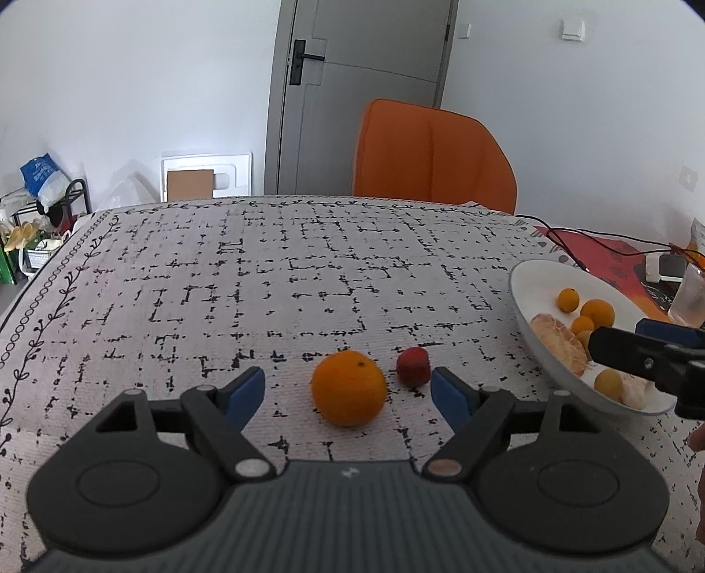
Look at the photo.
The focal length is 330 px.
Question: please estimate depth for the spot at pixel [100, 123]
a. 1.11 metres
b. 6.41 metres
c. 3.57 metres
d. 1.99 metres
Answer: a. 1.11 metres

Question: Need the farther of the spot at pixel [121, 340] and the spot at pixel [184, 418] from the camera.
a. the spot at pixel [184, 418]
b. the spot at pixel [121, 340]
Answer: b. the spot at pixel [121, 340]

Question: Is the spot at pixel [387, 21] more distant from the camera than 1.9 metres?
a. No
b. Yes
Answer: a. No

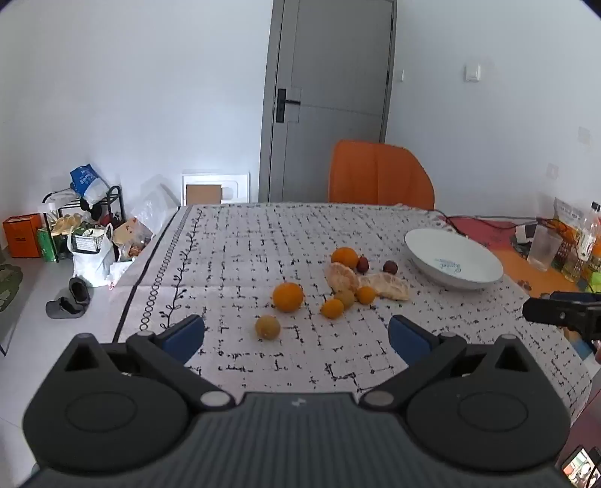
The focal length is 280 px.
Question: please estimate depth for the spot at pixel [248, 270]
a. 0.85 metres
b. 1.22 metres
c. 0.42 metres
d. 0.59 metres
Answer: c. 0.42 metres

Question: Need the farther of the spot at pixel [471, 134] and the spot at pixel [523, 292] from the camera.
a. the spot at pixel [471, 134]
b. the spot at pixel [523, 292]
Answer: a. the spot at pixel [471, 134]

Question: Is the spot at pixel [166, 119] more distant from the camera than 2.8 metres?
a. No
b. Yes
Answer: a. No

